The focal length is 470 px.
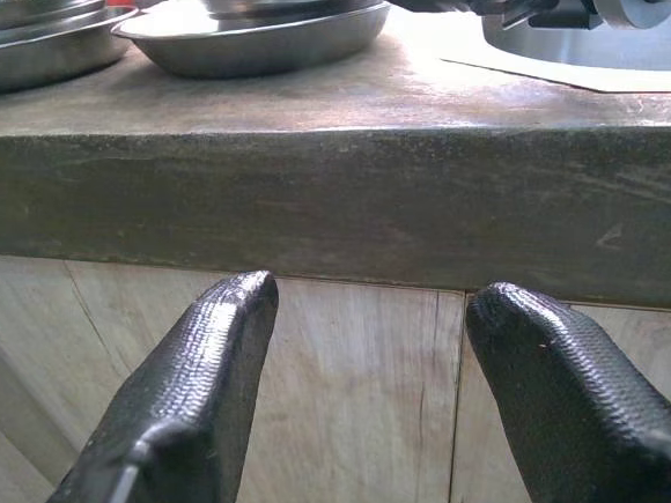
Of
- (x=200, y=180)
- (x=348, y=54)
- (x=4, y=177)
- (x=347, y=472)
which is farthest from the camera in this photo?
(x=347, y=472)

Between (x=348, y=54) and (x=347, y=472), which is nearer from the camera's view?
(x=348, y=54)

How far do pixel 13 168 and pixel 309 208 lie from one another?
6.38 inches

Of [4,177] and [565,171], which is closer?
[565,171]

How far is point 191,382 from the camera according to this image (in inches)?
2.47

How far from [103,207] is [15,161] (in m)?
0.049

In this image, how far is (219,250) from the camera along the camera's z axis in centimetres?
24.7

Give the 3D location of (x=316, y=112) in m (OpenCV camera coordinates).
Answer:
(-0.008, -0.062, 0.213)

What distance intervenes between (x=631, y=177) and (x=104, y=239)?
25.5cm

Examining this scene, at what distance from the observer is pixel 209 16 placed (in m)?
0.266

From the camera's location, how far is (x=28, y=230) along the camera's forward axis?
0.277 metres

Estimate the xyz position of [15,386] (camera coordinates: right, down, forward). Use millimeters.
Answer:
(-313, 133, 469)

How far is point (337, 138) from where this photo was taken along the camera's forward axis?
0.192 meters

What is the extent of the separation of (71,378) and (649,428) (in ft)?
1.559

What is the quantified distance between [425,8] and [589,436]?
20.6cm

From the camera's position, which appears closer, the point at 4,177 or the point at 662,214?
the point at 662,214

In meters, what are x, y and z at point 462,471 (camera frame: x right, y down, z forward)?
(0.097, 0.167, 0.356)

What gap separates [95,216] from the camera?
0.255 m

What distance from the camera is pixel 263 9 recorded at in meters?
0.252

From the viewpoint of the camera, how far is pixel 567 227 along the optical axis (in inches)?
7.40

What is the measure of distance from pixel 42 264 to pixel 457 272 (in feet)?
0.921

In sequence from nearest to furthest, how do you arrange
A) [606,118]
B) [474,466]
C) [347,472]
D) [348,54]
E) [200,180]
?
[606,118] < [200,180] < [348,54] < [474,466] < [347,472]

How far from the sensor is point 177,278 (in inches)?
11.85
